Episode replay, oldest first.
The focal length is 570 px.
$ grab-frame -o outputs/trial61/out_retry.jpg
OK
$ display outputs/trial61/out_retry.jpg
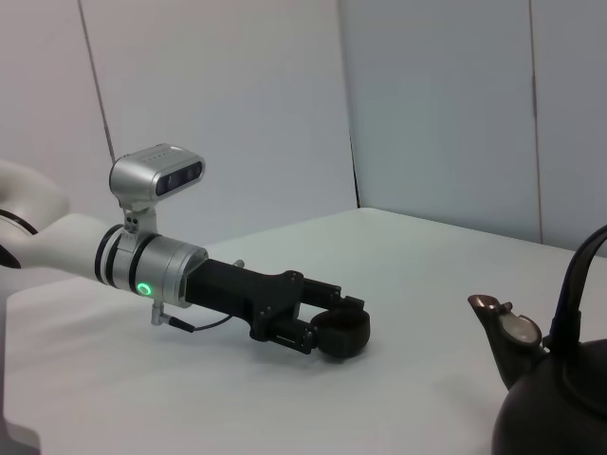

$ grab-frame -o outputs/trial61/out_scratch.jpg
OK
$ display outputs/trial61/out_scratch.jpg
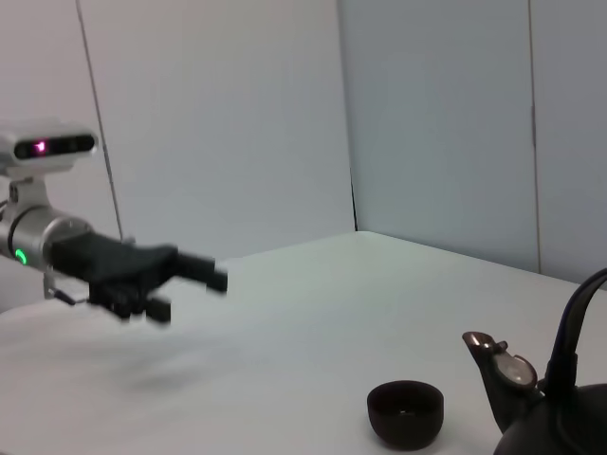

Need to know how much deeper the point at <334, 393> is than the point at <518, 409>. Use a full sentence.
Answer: The camera's distance to the point at <334, 393> is greater than its distance to the point at <518, 409> by 184mm.
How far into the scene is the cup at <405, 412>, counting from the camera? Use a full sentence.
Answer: The range from the camera to the cup at <405, 412> is 397mm.
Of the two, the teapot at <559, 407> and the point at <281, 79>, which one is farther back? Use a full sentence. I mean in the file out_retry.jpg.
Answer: Checking the teapot at <559, 407> against the point at <281, 79>, the farther from the camera turns out to be the point at <281, 79>.
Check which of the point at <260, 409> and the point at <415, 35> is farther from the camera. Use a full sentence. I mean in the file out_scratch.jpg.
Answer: Between the point at <260, 409> and the point at <415, 35>, the more distant from the lens is the point at <415, 35>.
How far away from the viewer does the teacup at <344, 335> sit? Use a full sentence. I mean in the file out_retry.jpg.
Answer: The distance from the camera to the teacup at <344, 335> comes out to 471mm.
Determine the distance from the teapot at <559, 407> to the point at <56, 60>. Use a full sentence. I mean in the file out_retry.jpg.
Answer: Taking depth into account, the teapot at <559, 407> and the point at <56, 60> are 763mm apart.
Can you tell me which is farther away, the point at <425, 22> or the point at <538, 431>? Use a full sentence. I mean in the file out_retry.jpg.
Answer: Comparing the point at <538, 431> and the point at <425, 22>, the more distant object is the point at <425, 22>.
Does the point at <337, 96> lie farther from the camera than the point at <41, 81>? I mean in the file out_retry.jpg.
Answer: Yes
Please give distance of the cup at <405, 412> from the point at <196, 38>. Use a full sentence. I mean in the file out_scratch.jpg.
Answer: The Euclidean distance from the cup at <405, 412> to the point at <196, 38> measures 659mm.
